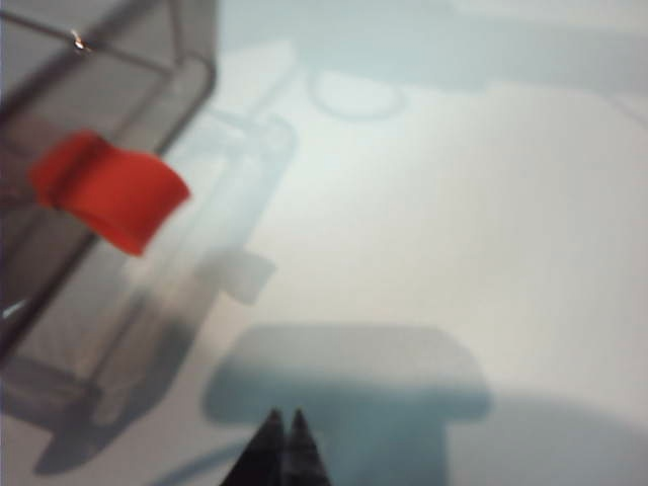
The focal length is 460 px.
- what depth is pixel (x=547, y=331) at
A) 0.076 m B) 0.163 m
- B
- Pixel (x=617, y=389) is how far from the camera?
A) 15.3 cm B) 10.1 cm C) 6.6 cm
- A
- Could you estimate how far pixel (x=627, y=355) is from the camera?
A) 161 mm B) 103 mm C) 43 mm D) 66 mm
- A
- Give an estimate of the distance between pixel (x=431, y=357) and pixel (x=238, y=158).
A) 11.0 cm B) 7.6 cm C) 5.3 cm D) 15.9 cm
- A
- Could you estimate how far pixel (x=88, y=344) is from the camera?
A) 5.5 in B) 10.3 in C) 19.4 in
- A
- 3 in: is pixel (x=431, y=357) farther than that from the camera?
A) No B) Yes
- B
